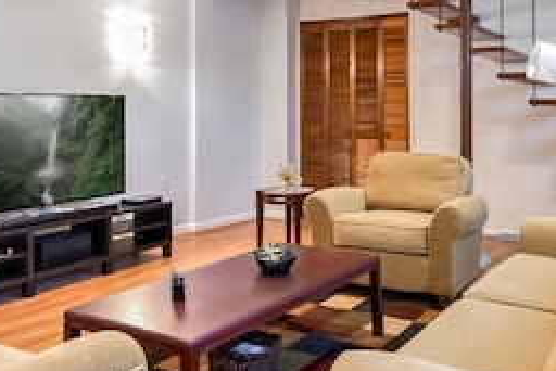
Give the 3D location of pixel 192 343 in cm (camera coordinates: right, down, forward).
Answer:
(-28, 53, 221)

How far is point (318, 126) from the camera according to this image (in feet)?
23.0

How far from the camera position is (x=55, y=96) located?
182 inches

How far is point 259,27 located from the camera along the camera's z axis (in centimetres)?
705

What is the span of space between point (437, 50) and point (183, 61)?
2517mm

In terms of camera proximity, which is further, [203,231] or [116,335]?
[203,231]

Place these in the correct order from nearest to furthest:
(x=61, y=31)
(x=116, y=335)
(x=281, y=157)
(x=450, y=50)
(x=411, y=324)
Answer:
(x=116, y=335) < (x=411, y=324) < (x=61, y=31) < (x=450, y=50) < (x=281, y=157)

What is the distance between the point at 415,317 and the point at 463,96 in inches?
81.9

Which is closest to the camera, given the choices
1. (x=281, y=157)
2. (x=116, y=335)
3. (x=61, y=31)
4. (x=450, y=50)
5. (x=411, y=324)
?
(x=116, y=335)

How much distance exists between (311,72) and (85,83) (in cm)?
271

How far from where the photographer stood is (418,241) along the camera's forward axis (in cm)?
382

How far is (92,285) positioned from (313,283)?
88.0 inches

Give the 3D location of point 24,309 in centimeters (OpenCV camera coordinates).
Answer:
(-154, 74, 406)

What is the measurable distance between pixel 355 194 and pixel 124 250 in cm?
183

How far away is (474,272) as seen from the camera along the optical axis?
4.07 meters

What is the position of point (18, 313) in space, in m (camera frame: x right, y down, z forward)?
(-1.55, 0.75, 3.98)

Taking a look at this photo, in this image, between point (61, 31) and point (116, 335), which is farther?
point (61, 31)

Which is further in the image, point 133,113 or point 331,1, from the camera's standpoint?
point 331,1

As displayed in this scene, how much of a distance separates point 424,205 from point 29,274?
2648mm

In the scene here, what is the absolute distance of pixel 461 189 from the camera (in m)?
4.17

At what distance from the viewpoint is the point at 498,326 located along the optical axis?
2.15m

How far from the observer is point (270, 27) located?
279 inches

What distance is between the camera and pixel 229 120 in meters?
6.71
